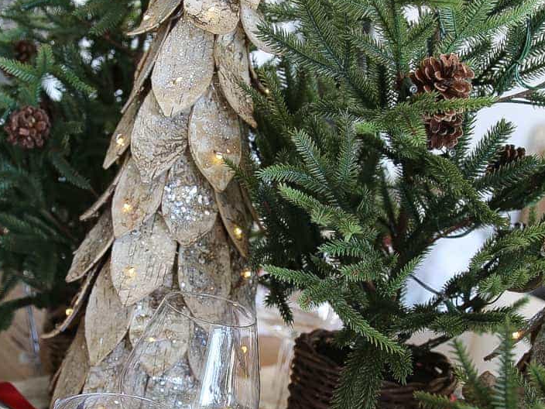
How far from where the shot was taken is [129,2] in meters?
1.07

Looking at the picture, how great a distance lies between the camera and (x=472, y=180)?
758 mm

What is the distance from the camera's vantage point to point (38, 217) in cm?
111

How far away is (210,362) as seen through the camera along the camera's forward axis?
29.7 inches

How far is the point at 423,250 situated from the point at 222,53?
0.27m

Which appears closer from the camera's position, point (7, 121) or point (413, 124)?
point (413, 124)

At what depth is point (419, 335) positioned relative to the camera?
1385 mm

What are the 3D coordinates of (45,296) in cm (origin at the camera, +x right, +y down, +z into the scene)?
(-29, 12, 111)

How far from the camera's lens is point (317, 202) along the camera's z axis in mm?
699

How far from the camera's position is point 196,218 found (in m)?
0.88

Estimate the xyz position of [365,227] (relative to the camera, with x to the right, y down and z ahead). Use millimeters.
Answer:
(76, 20, 726)

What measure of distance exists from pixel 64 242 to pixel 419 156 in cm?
55

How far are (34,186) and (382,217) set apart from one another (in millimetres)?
483

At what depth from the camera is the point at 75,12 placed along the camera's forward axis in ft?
3.46

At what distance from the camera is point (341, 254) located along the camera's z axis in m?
0.73

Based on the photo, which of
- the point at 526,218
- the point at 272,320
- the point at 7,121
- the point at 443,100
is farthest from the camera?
the point at 272,320

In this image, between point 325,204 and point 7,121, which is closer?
point 325,204

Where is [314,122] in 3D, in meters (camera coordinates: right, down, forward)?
(0.04, -0.07, 0.77)

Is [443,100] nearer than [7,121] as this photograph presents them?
Yes

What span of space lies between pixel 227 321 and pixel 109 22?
17.3 inches

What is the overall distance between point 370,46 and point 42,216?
55 cm

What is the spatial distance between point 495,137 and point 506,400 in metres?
0.29

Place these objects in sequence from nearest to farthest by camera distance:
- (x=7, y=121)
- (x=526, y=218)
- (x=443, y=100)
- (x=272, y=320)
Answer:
(x=443, y=100) → (x=526, y=218) → (x=7, y=121) → (x=272, y=320)
